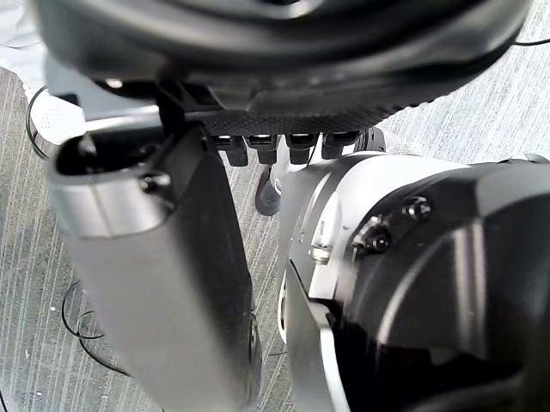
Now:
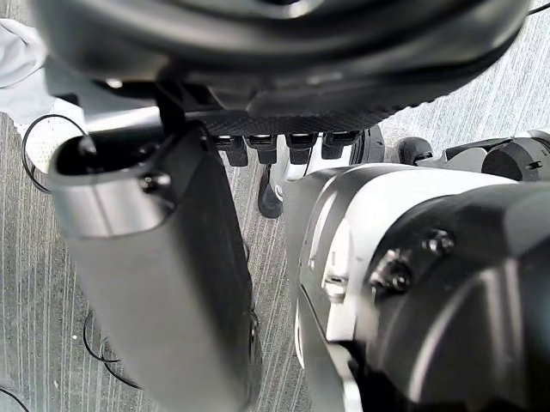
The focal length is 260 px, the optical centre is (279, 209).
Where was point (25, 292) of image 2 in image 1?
[9, 257]
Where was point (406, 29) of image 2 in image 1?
on the gripper
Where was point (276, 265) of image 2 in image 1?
[264, 262]
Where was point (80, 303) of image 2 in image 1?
[63, 275]
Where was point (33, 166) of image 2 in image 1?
[35, 132]
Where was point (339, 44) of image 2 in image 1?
on the gripper
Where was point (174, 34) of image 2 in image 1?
on the gripper
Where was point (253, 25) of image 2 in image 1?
on the gripper
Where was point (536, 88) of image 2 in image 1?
[538, 123]
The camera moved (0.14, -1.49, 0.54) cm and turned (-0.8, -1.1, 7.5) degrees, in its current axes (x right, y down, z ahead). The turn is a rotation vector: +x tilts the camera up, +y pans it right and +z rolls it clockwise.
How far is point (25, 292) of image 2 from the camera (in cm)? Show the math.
Match in image 1: (9, 257)
Lens distortion: small
Without the rotation = (9, 257) rotated by (0.8, 1.1, -7.5) degrees = (28, 286)
Parallax in y = 286 - 292 = -6 px, too small to triangulate
Depth by eye ≈ 68.0 cm
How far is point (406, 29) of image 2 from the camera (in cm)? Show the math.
Match in image 1: it moves with the camera, so can't triangulate
Depth by eye ≈ 4.2 cm
